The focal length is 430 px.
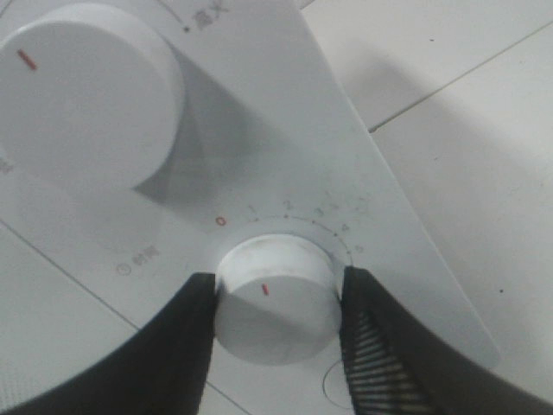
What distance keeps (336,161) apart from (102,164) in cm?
5.8

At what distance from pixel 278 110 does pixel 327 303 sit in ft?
0.171

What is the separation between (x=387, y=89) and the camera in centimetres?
44.1

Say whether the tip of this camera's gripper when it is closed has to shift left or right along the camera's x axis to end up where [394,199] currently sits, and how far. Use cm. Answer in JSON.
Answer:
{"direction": "right", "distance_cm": 3.4}

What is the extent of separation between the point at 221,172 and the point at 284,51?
3.5 cm

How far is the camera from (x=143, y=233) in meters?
0.122

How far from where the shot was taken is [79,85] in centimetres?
8.4

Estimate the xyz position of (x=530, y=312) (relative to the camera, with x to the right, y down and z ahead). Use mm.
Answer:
(115, 55, 197)

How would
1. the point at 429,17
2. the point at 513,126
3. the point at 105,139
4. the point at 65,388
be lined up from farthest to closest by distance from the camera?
1. the point at 429,17
2. the point at 513,126
3. the point at 105,139
4. the point at 65,388

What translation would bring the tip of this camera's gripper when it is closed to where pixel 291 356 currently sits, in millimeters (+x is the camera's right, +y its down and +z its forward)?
(4, 15, 1)

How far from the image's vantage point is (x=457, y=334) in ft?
0.513

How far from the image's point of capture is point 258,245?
122 mm

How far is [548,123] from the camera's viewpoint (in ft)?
0.924

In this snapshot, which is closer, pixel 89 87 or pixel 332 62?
pixel 89 87

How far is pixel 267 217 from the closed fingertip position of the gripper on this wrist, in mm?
24

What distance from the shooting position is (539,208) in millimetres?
236

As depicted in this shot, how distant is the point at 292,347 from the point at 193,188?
5.1 cm

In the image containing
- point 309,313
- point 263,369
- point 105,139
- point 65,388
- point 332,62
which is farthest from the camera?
point 332,62

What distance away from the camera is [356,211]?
0.410 feet

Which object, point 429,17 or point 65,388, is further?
point 429,17

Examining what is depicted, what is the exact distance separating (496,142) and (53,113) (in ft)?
0.939

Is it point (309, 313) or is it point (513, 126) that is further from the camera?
point (513, 126)

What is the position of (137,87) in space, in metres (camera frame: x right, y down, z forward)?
(-0.027, -0.020, 0.085)

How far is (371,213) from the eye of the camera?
0.412 feet

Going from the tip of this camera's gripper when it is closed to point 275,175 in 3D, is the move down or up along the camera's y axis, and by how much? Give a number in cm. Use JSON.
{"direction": "up", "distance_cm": 3.6}

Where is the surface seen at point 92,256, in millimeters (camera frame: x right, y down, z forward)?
(-53, 19, 124)

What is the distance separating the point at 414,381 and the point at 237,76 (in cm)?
7.3
